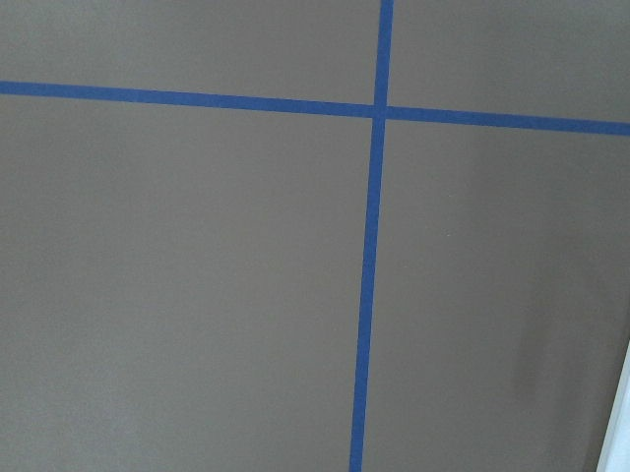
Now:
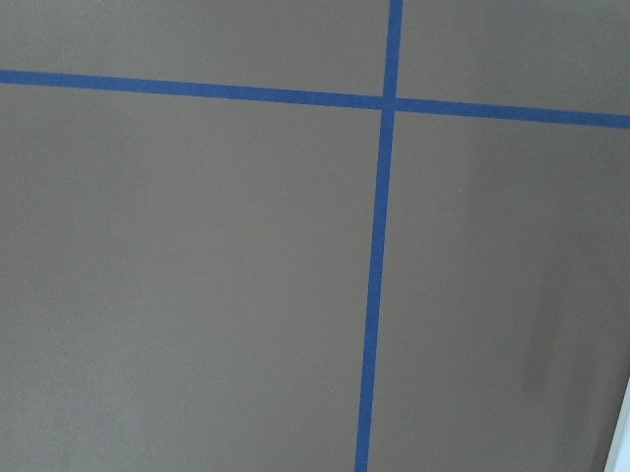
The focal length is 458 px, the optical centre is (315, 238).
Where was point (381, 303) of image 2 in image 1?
[374, 308]
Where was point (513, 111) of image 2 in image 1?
[501, 118]
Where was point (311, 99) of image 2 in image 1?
[303, 108]
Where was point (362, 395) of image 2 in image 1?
[356, 399]
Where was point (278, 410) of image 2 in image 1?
[272, 415]
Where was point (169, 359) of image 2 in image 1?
[165, 365]
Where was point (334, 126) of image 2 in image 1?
[326, 134]
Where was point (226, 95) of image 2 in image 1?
[220, 105]
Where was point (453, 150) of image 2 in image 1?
[443, 157]
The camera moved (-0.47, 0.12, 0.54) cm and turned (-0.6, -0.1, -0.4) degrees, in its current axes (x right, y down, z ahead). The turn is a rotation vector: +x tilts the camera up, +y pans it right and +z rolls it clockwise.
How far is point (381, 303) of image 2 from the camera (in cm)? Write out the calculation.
In image 1: (374, 308)
Lens distortion: small
With the camera's turn undone = (374, 308) rotated by (0.6, 0.1, 0.4) degrees = (374, 304)
Parallax in x = 374 − 381 = -7 px, too small to triangulate
Depth ≈ 35.4 cm
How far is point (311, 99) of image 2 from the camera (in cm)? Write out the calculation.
In image 1: (303, 108)
Lens distortion: small
With the camera's turn undone = (303, 108) rotated by (0.6, 0.1, 0.4) degrees = (305, 103)
Parallax in x = 305 − 311 = -6 px, too small to triangulate
Depth ≈ 34.6 cm
